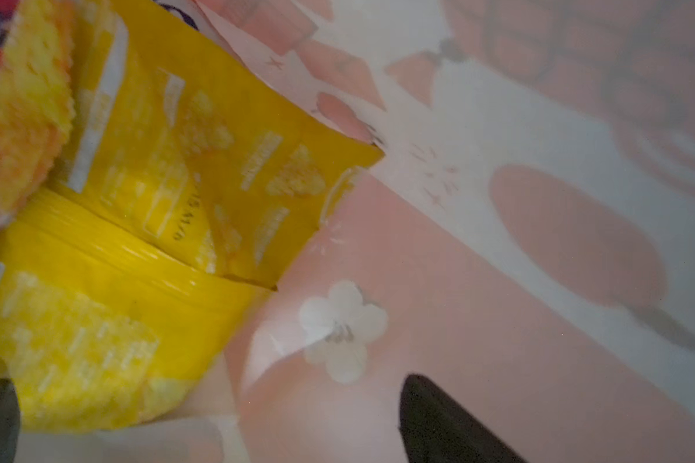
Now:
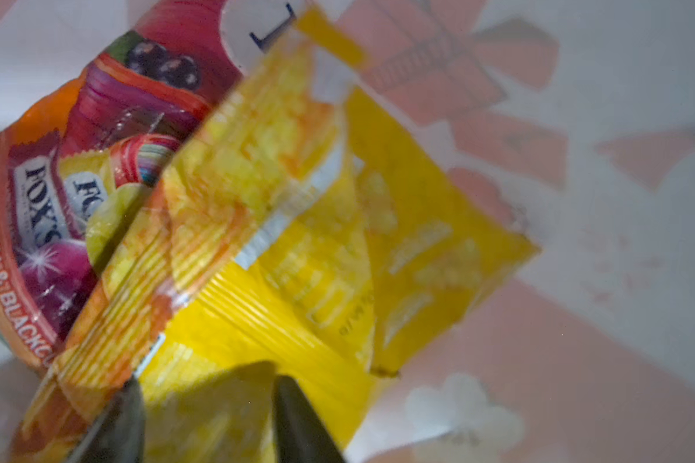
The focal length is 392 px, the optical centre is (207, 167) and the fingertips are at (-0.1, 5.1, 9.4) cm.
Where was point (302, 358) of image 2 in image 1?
[146, 269]
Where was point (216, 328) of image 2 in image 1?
[55, 251]
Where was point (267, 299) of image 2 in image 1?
[103, 216]
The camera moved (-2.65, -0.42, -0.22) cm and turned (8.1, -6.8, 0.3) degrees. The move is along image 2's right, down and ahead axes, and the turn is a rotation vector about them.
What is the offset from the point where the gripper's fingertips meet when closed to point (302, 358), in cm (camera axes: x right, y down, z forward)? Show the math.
Match in image 1: (146, 269)
Lens distortion: small
Without the rotation = (146, 269) rotated by (-8.1, 6.8, -0.3) degrees = (192, 330)
Parallax in x = 192 - 302 = -110 px
Pixels from centre = 192 - 207 = -15 px
Depth = (focal length * move right - pixels from centre * move ahead) / parallax = (392 * (-2.65) - (-15) * (-0.22)) / (-110) = (-1038.8 - 3.3) / (-110) = -1042.1 / (-110) = 9.5 cm
Right of the camera ≈ 2.3 cm
Down from the camera ≈ 4.3 cm
Offset = (right, down, depth) - fingertips = (2.3, 4.3, 9.5) - (-0.1, 5.1, 9.4) = (2.4, -0.8, 0.1) cm
Between the fingers? maybe
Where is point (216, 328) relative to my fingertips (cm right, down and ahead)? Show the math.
Match in image 1: (55, 251)
Lens distortion: small
Without the rotation = (55, 251) rotated by (-8.1, 6.8, -0.3) degrees = (102, 307)
Parallax in x = 102 - 216 = -114 px
Pixels from centre = 102 - 207 = -105 px
Depth = (focal length * move right - pixels from centre * move ahead) / parallax = (392 * (-2.65) - (-105) * (-0.22)) / (-114) = (-1038.8 - 23.1) / (-114) = -1061.9 / (-114) = 9.3 cm
Right of the camera ≈ 0.2 cm
Down from the camera ≈ 3.5 cm
Offset = (right, down, depth) - fingertips = (0.2, 3.5, 9.3) - (-0.1, 5.1, 9.4) = (0.3, -1.6, -0.1) cm
Between the fingers? maybe
